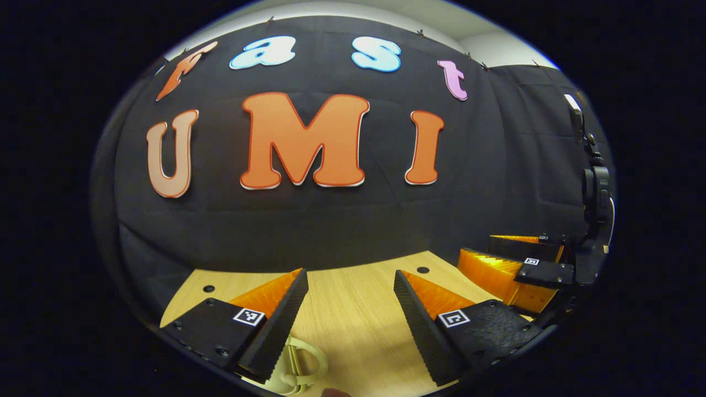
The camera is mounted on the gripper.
Q1. Is the surface at [435, 137] less than 40 cm away from where the picture was taken?
[1] No
[2] Yes
A1. 1

Q2. Not the pixel distance, the real one: how far is the wooden table near [353, 309] from the surface at [435, 137]?
[1] 36.6 cm
[2] 72.5 cm
A2. 2

Q3. Report the depth value at the surface at [269, 159].
[1] 44.5 cm
[2] 26.4 cm
[3] 75.0 cm
[4] 15.6 cm
A3. 1

Q4. For this image, determine the depth of the surface at [443, 123].
[1] 11.8 cm
[2] 56.2 cm
[3] 122.4 cm
[4] 25.8 cm
A4. 2

Q5. What distance is the wooden table near [353, 309] from the camera at?
[1] 90.4 cm
[2] 182.7 cm
[3] 44.7 cm
[4] 22.1 cm
A5. 3

Q6. From the camera, how far is the surface at [272, 79]?
[1] 36.1 cm
[2] 17.2 cm
[3] 75.6 cm
[4] 158.1 cm
A6. 1

Q7. In this photo, does the surface at [466, 219] lie less than 40 cm from the point the shot was taken from?
[1] No
[2] Yes
A7. 1

Q8. How far does the camera sit from the surface at [395, 205]?
[1] 36.4 cm
[2] 12.7 cm
[3] 21.5 cm
[4] 61.6 cm
A8. 4

